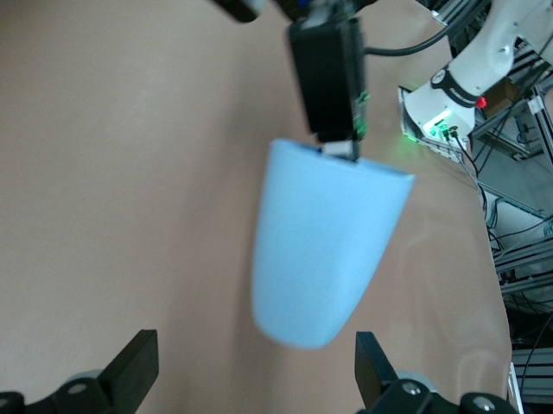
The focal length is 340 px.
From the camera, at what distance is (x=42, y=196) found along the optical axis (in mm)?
439

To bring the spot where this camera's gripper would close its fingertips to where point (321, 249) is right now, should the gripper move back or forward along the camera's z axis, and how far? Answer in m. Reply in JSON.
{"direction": "forward", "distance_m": 0.075}

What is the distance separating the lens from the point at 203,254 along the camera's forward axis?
499mm

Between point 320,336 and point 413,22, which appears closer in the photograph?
point 320,336

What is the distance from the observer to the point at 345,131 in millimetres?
282

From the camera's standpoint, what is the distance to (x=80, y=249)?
1.414 ft

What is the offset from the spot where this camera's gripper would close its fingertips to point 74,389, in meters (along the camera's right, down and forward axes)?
(-0.053, -0.007, -0.062)

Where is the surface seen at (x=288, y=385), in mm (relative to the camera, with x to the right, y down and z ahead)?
(13, 246, 470)

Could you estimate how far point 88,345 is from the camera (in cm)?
39.2

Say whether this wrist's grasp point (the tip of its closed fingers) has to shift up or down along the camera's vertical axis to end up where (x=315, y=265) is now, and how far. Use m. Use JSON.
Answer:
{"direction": "up", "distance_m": 0.023}

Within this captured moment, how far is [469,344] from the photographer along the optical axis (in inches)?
25.55

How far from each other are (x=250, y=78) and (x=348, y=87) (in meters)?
0.50

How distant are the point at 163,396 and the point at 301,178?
33.8cm

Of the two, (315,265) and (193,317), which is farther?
(193,317)

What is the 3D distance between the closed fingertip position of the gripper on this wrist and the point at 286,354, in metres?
0.36

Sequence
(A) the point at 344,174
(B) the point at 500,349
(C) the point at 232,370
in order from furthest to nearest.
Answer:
1. (B) the point at 500,349
2. (C) the point at 232,370
3. (A) the point at 344,174

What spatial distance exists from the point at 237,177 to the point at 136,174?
163mm

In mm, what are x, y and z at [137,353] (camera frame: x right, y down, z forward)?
(-55, 56, 130)

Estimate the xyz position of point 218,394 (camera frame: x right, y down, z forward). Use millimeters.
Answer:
(-78, 237, 427)

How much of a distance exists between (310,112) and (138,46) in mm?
493

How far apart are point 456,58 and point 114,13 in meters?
0.76

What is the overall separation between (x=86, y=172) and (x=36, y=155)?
0.07 meters

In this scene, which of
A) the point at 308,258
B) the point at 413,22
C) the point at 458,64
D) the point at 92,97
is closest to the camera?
the point at 308,258

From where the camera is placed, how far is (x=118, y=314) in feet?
1.37

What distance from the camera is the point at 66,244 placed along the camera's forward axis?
0.43 m

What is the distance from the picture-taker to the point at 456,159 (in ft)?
3.03

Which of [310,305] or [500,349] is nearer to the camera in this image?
[310,305]
